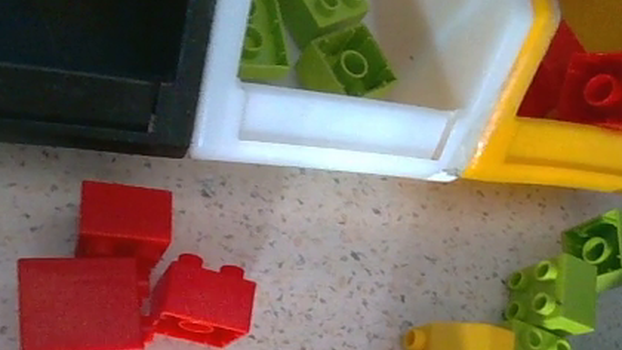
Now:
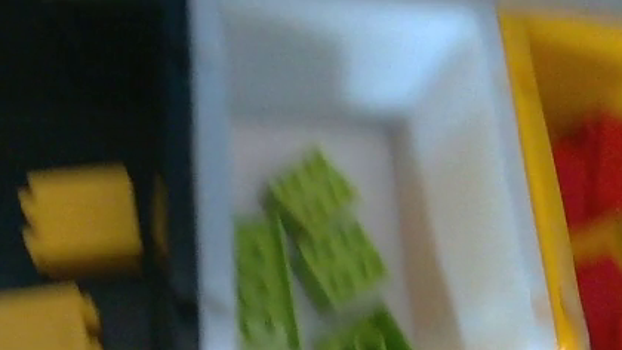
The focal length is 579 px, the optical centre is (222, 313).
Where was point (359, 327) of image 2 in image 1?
[343, 43]
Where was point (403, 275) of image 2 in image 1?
[375, 29]
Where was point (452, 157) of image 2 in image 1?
out of view
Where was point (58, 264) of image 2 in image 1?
out of view
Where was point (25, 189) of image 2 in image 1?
out of view
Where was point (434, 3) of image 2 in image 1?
out of view
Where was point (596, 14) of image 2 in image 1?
out of view
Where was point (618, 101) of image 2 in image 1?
out of view
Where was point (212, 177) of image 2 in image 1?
out of view
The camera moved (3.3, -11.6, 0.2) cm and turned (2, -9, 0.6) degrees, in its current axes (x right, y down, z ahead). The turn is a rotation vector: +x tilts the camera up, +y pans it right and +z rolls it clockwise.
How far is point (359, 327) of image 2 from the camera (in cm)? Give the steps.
In image 1: (343, 43)
Lens distortion: small
Corrected for the turn = (343, 43) rotated by (-2, 9, -0.6) degrees = (436, 54)
Disparity in y = 54 - 327 = -273 px
Pixels from centre = 54 - 313 = -259 px
Depth = (focal length × move down - pixels from centre × move ahead) / disparity = (579 × (-11.6) - (-259) × 0.2) / (-273) = (-6716.4 - (-51.8)) / (-273) = -6664.6 / (-273) = 24.4 cm
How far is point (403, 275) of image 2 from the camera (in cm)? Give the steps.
In image 1: (375, 29)
Lens distortion: small
Corrected for the turn = (375, 29) rotated by (-2, 9, -0.6) degrees = (471, 37)
Disparity in y = 37 - 275 = -238 px
Pixels from centre = 37 - 313 = -276 px
Depth = (focal length × move down - pixels from centre × move ahead) / disparity = (579 × (-11.6) - (-276) × 0.2) / (-238) = (-6716.4 - (-55.2)) / (-238) = -6661.2 / (-238) = 28.0 cm
